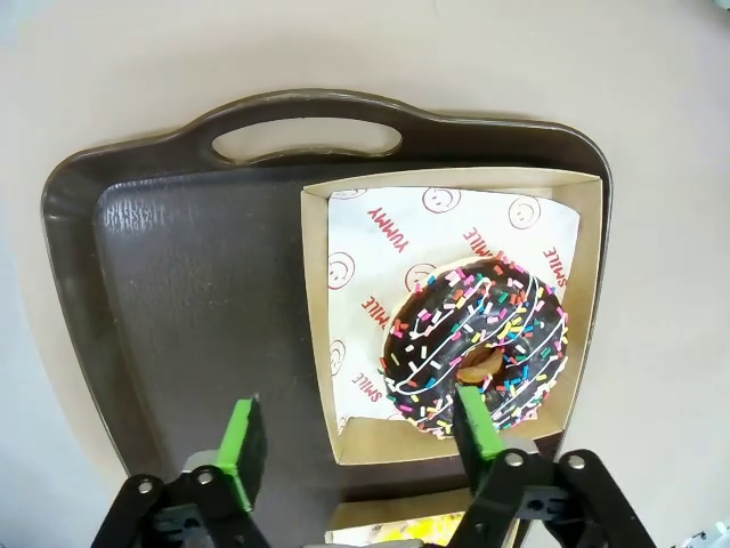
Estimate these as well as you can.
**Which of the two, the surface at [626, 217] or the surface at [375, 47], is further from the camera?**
surface at [626, 217]

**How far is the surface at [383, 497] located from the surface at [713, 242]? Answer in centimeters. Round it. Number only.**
29

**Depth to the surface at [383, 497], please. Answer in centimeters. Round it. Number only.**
26

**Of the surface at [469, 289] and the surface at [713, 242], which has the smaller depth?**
surface at [469, 289]

